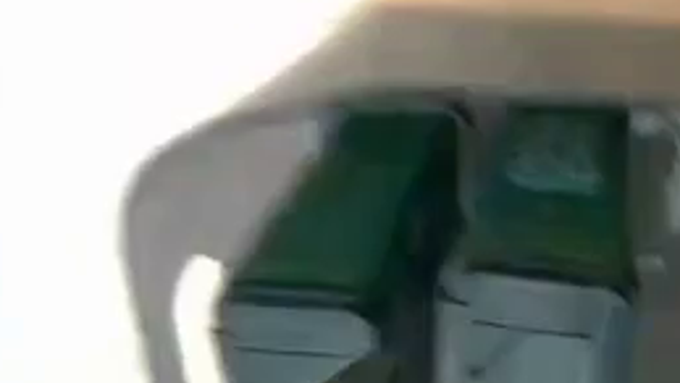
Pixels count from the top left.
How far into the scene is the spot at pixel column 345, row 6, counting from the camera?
0.204 meters
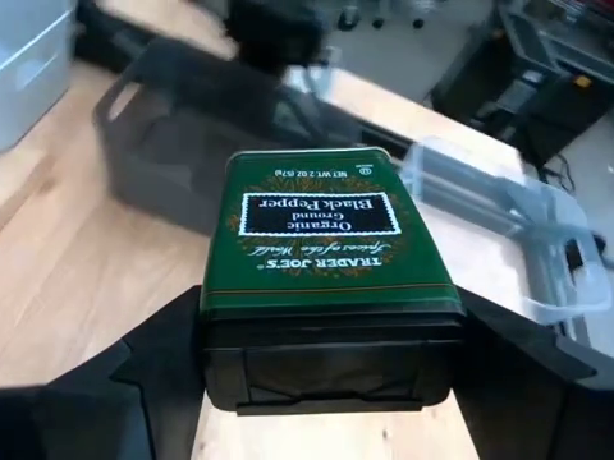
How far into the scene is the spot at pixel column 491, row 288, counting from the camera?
0.448 meters
